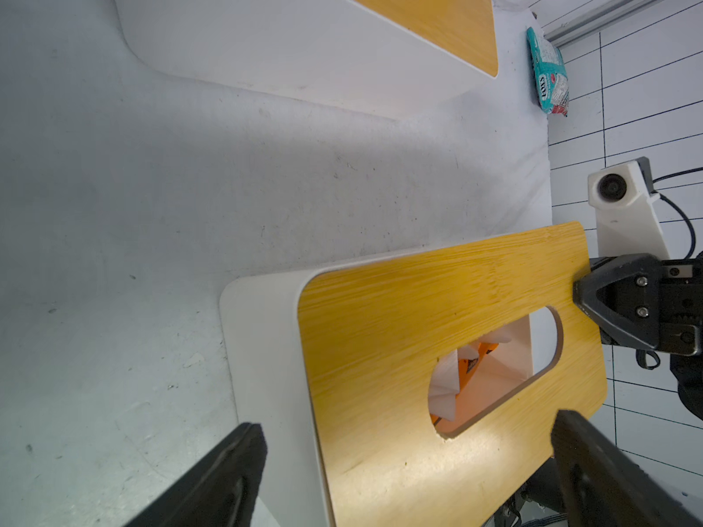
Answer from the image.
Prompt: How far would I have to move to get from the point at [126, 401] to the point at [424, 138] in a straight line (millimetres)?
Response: 297 millimetres or so.

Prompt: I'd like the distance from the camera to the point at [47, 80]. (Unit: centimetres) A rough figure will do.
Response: Estimated at 14 centimetres.

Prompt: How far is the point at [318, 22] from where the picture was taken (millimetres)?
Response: 129 millimetres, roughly.

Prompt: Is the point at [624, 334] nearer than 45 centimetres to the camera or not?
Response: Yep

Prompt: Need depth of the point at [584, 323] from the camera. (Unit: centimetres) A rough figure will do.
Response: Depth: 19 centimetres.

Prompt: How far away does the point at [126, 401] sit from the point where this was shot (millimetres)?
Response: Its depth is about 152 millimetres.

